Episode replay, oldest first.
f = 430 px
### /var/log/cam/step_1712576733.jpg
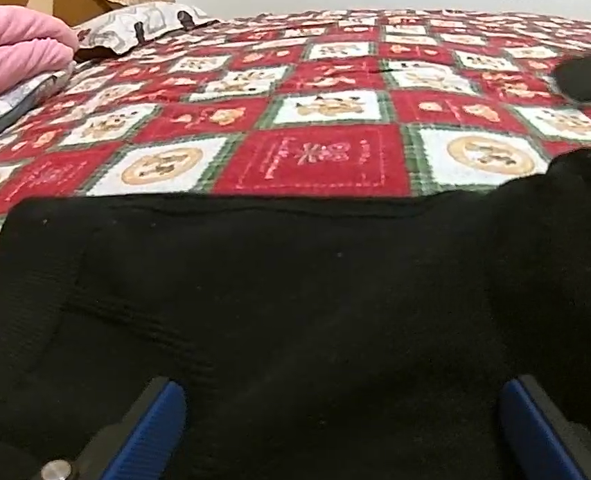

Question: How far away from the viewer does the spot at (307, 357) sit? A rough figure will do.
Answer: 11 centimetres

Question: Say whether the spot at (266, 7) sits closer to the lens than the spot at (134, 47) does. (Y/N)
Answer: N

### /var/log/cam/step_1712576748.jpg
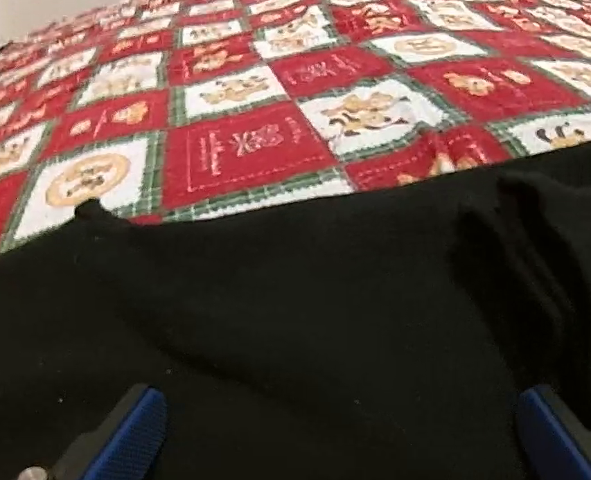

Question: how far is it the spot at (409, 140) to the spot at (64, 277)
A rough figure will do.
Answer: 17 centimetres

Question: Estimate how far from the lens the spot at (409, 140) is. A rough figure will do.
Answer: 21 centimetres

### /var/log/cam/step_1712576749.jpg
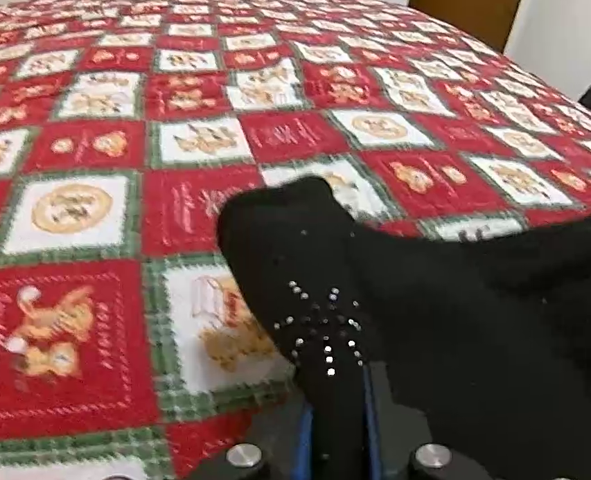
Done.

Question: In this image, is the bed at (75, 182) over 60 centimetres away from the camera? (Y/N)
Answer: N

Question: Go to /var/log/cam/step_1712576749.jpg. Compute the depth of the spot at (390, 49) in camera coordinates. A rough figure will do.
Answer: 68 centimetres

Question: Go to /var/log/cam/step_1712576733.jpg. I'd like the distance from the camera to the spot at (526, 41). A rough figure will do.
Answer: 64 centimetres

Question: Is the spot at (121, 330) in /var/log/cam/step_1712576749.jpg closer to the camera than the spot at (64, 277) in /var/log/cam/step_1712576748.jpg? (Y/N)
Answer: N

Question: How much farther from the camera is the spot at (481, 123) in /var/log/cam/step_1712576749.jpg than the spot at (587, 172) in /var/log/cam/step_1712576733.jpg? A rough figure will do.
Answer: 34 centimetres

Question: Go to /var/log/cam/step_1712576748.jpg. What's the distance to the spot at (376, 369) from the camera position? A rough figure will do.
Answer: 11 centimetres

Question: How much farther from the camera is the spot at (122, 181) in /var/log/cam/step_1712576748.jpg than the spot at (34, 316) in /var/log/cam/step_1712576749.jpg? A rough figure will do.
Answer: 4 centimetres

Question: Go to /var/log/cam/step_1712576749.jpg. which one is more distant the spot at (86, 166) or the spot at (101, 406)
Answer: The spot at (86, 166)

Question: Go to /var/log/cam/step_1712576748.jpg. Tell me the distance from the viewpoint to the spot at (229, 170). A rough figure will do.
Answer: 21 centimetres

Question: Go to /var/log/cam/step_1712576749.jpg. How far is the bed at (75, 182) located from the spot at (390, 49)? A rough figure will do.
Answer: 60 centimetres

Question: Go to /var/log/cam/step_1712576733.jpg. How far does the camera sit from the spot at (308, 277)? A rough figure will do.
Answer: 14 centimetres

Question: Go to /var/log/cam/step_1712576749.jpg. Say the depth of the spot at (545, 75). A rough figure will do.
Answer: 234 centimetres

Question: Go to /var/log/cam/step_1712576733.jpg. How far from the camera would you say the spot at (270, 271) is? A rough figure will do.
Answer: 14 centimetres

